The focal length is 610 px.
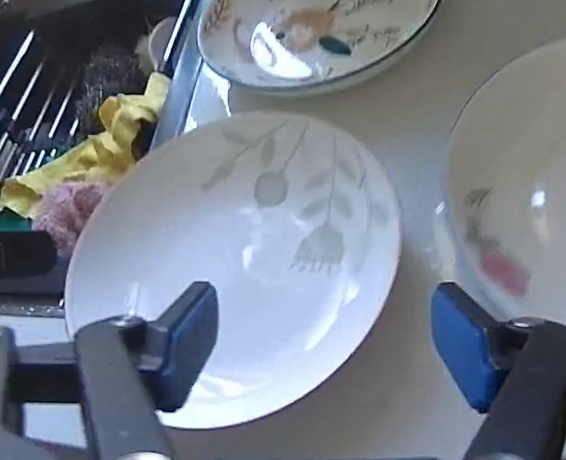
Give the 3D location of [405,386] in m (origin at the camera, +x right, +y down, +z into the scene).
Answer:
(0.056, 0.074, 0.272)

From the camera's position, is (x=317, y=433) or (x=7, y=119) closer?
(x=317, y=433)

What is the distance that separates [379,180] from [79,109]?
1.235 feet

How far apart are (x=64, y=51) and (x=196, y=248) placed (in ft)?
1.36

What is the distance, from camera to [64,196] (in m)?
0.45

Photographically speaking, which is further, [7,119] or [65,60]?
[65,60]

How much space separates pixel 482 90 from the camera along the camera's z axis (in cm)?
30.3

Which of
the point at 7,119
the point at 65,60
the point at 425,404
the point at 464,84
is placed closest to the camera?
the point at 425,404

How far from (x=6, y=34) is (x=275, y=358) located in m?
0.58

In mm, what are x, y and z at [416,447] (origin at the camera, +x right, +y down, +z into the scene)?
(58, 98, 254)

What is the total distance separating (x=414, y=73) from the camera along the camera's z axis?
1.238ft

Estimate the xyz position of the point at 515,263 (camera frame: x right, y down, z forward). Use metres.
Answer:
(0.109, 0.018, 0.272)

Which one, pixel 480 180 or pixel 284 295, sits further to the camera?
pixel 284 295

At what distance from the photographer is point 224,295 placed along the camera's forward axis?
0.33 metres

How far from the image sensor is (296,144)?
0.35 metres

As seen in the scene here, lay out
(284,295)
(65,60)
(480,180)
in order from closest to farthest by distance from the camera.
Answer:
(480,180) → (284,295) → (65,60)

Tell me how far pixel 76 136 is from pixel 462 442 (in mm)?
485

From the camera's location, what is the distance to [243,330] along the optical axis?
0.32m

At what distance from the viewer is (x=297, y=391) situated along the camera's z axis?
0.846ft

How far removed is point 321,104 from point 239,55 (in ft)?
0.29

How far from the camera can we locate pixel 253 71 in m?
0.42

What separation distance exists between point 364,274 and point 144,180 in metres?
0.15

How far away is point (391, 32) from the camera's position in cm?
40.1
